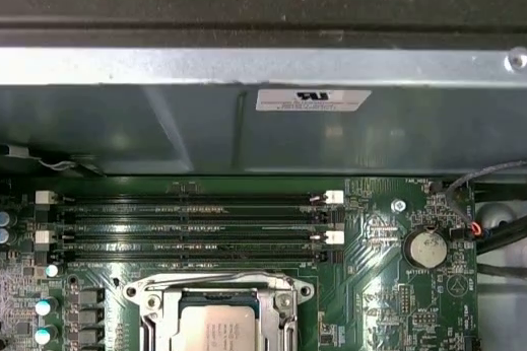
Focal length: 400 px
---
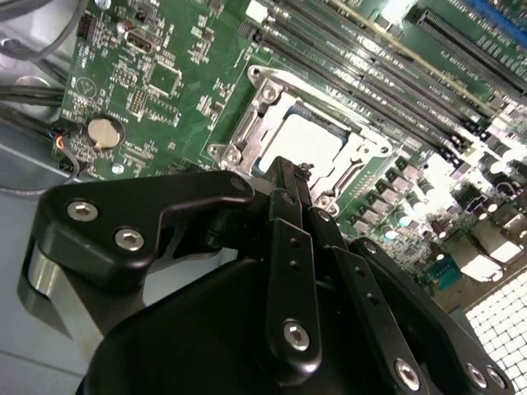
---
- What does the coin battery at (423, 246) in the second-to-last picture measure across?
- 0.9 in
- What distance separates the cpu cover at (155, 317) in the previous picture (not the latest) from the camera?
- 8.4 in
